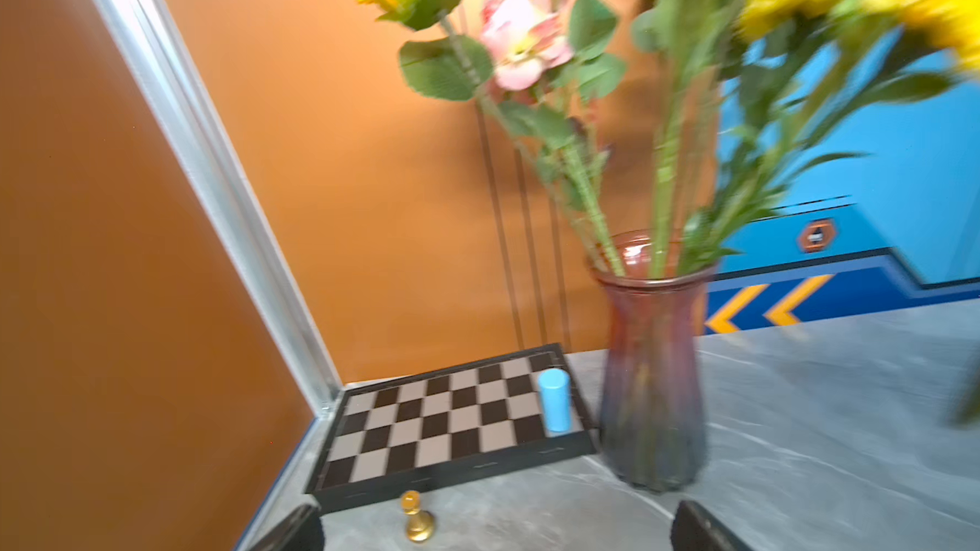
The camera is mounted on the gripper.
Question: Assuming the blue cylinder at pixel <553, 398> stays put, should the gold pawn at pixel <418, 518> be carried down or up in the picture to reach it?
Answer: up

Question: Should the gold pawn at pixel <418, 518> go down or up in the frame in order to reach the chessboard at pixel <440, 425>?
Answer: up

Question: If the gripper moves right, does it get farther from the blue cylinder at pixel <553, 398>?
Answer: no

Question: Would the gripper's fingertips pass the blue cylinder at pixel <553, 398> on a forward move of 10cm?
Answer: no

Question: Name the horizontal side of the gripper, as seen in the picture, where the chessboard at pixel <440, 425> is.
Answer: left

